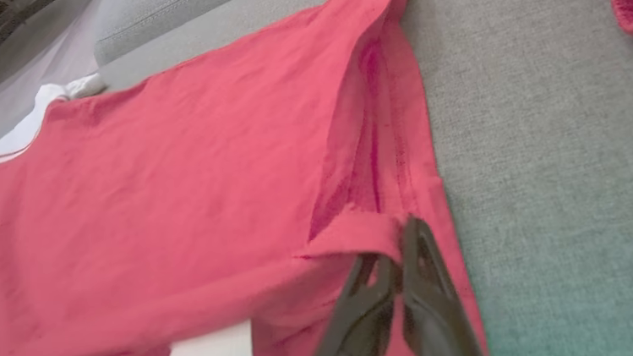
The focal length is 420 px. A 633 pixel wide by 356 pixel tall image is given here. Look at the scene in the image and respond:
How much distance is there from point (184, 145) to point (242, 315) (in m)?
0.14

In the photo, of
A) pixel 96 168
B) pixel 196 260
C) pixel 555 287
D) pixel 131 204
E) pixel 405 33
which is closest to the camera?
pixel 555 287

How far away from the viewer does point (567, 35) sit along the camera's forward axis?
166 millimetres

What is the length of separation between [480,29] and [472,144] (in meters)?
0.07

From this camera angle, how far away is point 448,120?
17.2 cm

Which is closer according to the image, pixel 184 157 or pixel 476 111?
pixel 476 111

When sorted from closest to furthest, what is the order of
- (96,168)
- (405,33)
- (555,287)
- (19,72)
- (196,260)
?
1. (555,287)
2. (196,260)
3. (405,33)
4. (96,168)
5. (19,72)

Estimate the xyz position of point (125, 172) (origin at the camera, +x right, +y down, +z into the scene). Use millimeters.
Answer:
(-109, -2, 267)

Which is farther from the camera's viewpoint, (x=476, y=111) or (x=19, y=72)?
(x=19, y=72)

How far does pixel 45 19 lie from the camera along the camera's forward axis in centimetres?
243.2

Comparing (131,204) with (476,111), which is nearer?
(476,111)

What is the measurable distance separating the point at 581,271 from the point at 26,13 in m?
2.95

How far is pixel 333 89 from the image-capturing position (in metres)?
0.21

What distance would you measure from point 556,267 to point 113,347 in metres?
0.15

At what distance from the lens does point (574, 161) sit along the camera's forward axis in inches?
5.35

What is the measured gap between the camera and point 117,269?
0.22m

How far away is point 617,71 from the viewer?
0.15 metres

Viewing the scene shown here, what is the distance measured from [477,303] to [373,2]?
6.38 inches

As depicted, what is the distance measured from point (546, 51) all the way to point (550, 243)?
0.09m

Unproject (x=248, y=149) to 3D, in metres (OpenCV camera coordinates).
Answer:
(-0.034, -0.014, 0.222)

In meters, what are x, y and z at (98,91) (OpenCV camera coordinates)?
(-0.178, -0.071, 0.386)

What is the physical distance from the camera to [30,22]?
2.54m

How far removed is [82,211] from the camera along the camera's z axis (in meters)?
0.27
